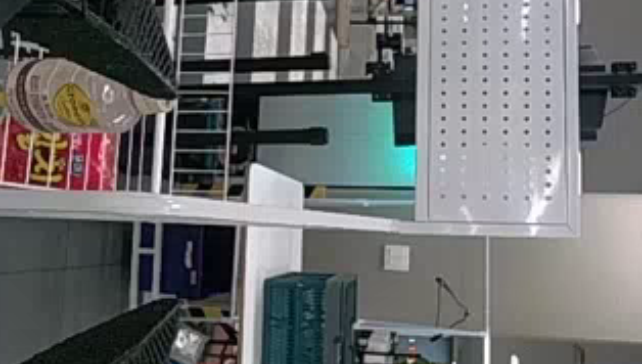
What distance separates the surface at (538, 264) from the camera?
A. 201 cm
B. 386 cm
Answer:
A
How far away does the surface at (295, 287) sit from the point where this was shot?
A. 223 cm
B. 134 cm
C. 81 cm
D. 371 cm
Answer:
B
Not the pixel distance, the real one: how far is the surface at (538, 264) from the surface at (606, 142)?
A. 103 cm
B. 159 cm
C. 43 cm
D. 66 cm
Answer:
A
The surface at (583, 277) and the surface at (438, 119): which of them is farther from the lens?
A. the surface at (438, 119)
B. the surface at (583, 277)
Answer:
B
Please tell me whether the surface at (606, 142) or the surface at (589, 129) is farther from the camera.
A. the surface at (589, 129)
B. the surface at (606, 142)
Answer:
B
